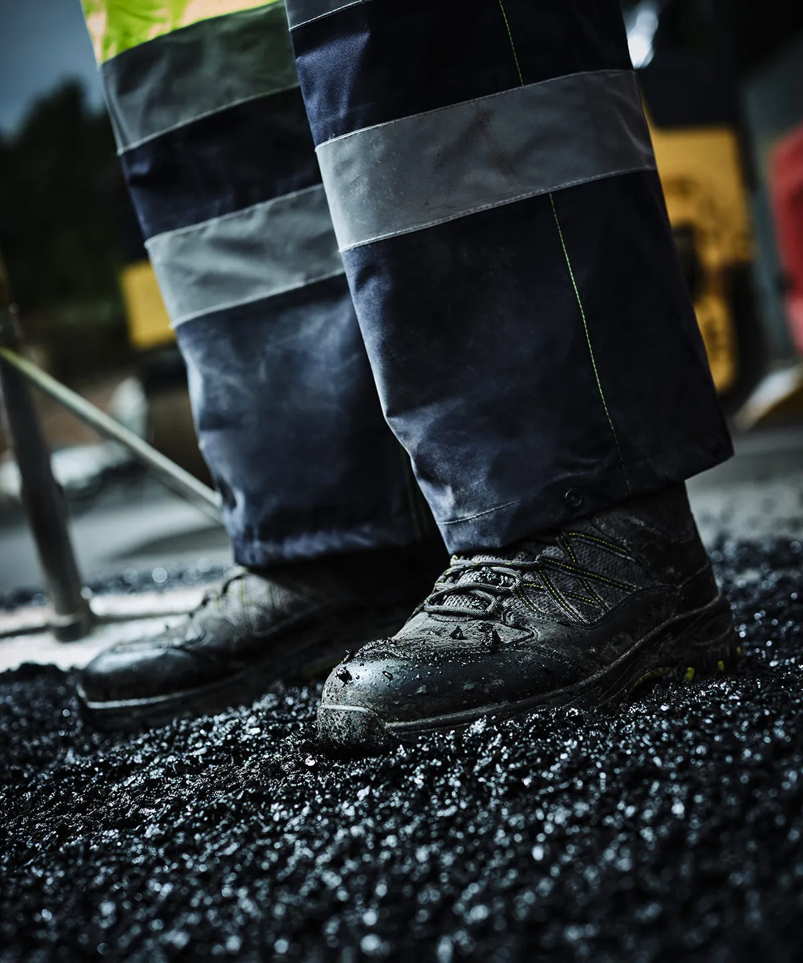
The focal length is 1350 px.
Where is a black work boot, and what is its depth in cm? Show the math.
Pixel: (541, 627)
Opposite edges: (318, 713), (708, 564)
Size in pixels = sqrt((708 - 318)^2 + (713 - 564)^2) = 417 px
Real size ≈ 29.7 cm
Distance = focal length * real size / size in pixels = 1350 * 29.7 / 417 = 96.2 cm
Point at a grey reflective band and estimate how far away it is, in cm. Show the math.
Pixel: (482, 154)
Opposite edges: (328, 197), (641, 111)
Size in pixels = sqrt((641 - 328)^2 + (197 - 111)^2) = 325 px
Real size ≈ 22.6 cm
Distance = focal length * real size / size in pixels = 1350 * 22.6 / 325 = 93.9 cm
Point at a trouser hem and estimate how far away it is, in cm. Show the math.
Pixel: (579, 498)
Opposite edges: (446, 542), (730, 449)
Size in pixels = sqrt((730 - 446)^2 + (542 - 449)^2) = 299 px
Real size ≈ 21.1 cm
Distance = focal length * real size / size in pixels = 1350 * 21.1 / 299 = 95.3 cm
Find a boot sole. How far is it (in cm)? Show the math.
Pixel: (590, 693)
Opposite edges: (330, 744), (737, 638)
Size in pixels = sqrt((737 - 330)^2 + (744 - 638)^2) = 421 px
Real size ≈ 29.8 cm
Distance = focal length * real size / size in pixels = 1350 * 29.8 / 421 = 95.6 cm
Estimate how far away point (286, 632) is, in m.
1.167
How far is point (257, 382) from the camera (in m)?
1.162
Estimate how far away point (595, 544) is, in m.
0.966
